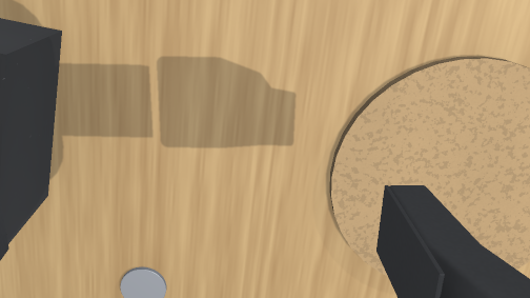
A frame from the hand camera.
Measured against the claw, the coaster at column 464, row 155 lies right.
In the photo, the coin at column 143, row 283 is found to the left of the gripper.
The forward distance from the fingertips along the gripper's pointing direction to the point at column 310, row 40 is 7 centimetres.
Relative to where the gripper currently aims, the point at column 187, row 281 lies 1 centimetre to the left and 7 centimetres down.
